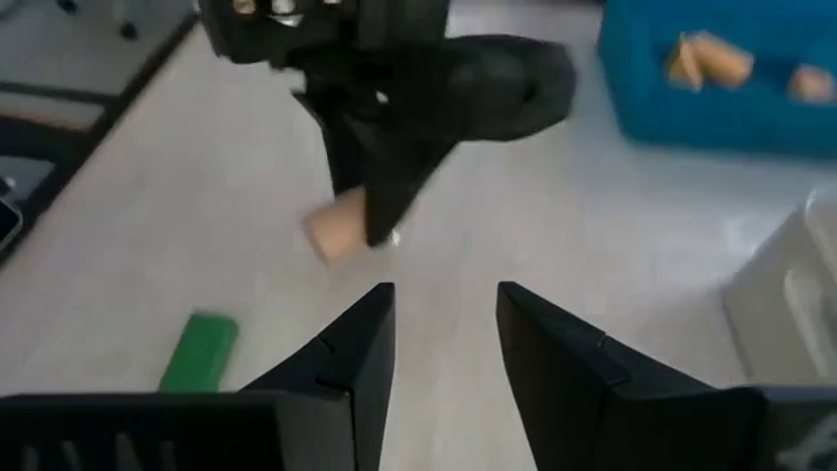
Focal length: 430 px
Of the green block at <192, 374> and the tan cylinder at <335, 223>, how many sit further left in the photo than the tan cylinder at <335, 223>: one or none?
one
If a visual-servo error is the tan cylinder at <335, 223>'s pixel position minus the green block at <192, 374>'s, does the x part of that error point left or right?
right
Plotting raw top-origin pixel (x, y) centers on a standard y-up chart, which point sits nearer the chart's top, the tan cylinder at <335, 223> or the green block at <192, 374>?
the green block
